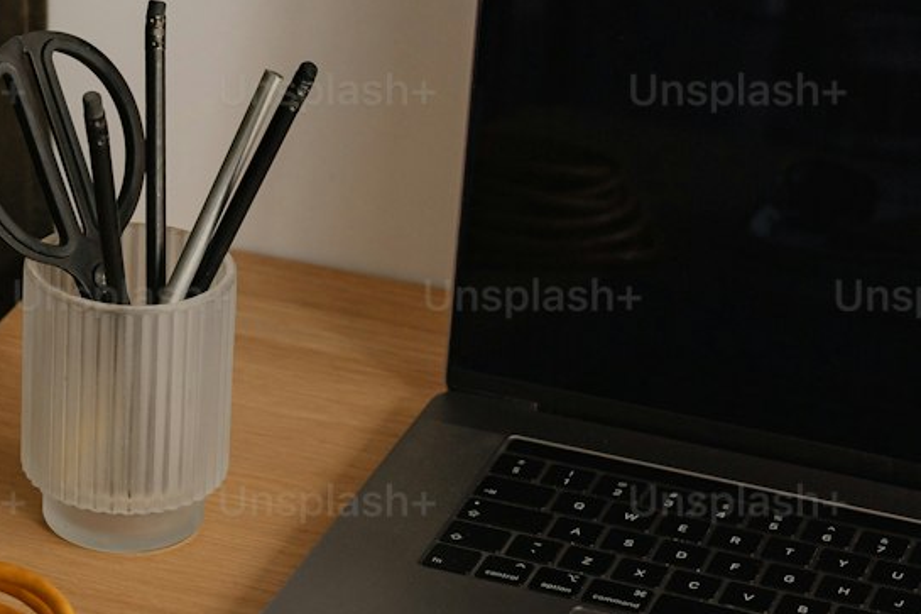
Question: If I drew a straight line from the scissors at (51, 149) to the black pencil at (156, 151), how long would it be? Reply in plain English.
Answer: Just about 0.03 m.

Question: distance from pixel (328, 269) to the pencil cup at (125, 406)? Reply in plain English.
Answer: It's about 0.25 m.

Question: what depth is the scissors at (51, 149) at
Reply in plain English.
Answer: Looks like 1.21 m.

Question: Is the black pencil at (156, 151) nearer than 2.5 m to the camera or not?
Answer: Yes

Question: Along the viewing direction, how far away is the pencil cup at (125, 406)? Reply in plain English.
Answer: 1.18 m from the camera.

